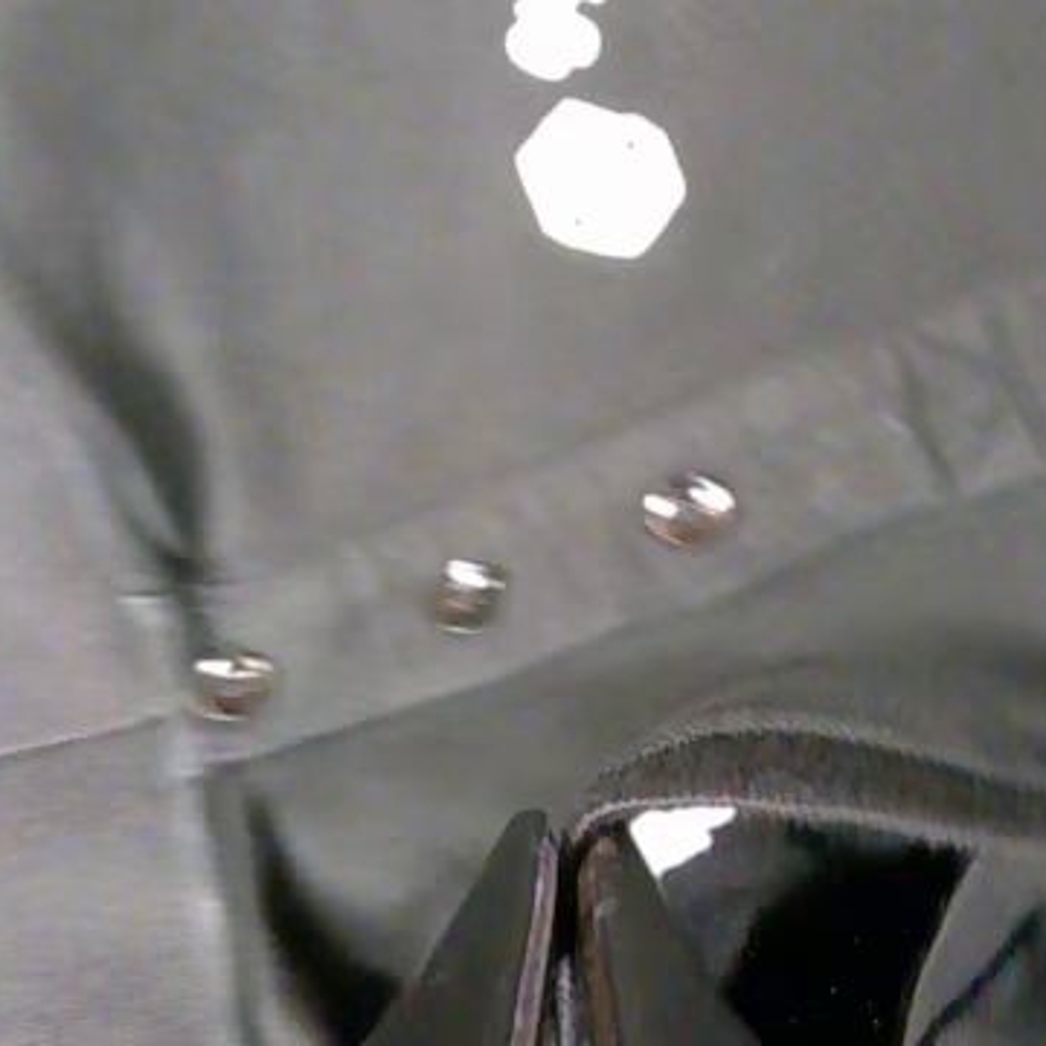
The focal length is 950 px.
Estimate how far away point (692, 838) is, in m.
0.134
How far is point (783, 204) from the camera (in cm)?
14.5
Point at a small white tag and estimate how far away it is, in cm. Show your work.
Pixel: (597, 161)
Opposite edges: (532, 134), (667, 224)
Apparent span = √((667 − 532)² + (224 − 134)²) = 162 px
Actual span ≈ 2.7 cm
Depth = focal length × actual span ÷ apparent span = 950 × 2.7 ÷ 162 = 15.8 cm
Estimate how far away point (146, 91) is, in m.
0.149
